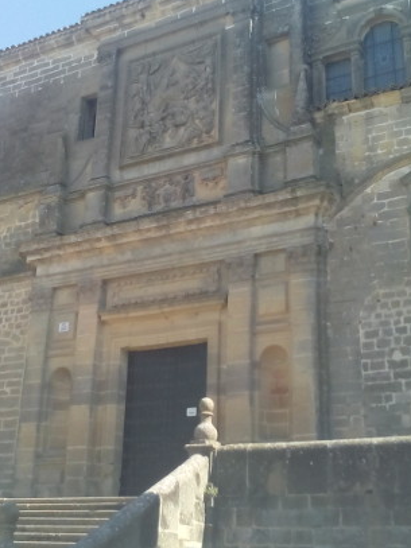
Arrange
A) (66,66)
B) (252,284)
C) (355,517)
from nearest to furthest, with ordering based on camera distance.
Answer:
(355,517)
(252,284)
(66,66)

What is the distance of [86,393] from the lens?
1455 cm

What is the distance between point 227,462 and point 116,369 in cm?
496

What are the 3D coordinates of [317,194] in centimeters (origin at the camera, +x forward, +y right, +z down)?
(1347, 181, -129)

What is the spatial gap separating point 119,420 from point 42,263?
12.2 feet

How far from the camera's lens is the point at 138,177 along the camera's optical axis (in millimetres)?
15930

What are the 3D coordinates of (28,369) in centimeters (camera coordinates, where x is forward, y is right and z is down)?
(1537, -332, 180)

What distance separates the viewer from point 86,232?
15669mm

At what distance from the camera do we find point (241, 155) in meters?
14.7

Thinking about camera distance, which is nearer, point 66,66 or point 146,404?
point 146,404

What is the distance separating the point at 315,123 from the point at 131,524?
8.46 m

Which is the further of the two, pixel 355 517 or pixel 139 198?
pixel 139 198

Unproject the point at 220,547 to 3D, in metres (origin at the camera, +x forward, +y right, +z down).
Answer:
(9.76, 0.17, 3.22)

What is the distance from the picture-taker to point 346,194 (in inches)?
539

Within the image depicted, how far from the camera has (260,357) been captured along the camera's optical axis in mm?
13382

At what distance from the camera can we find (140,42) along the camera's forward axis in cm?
1713

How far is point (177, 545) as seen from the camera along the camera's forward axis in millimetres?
9185

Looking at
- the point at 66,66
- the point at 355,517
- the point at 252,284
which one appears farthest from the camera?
the point at 66,66

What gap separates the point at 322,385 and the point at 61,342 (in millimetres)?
5256

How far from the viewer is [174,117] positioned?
52.6 feet

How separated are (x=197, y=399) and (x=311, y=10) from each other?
774 cm

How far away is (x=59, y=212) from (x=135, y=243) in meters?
2.25
